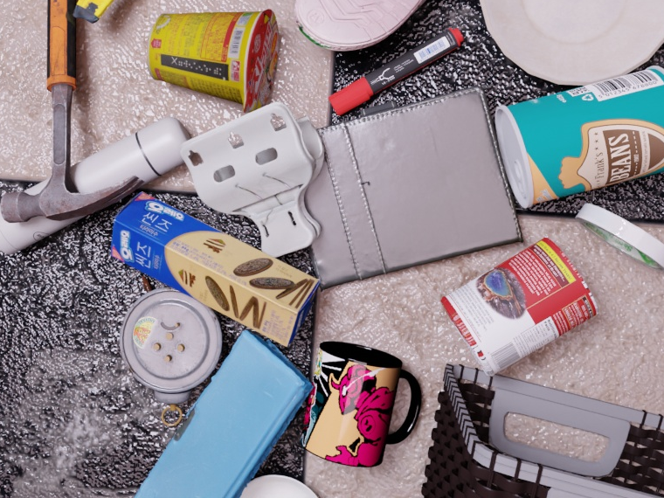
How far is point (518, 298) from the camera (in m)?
0.719
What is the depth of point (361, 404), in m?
0.746
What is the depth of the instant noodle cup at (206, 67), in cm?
79.9
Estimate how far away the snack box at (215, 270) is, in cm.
78.8
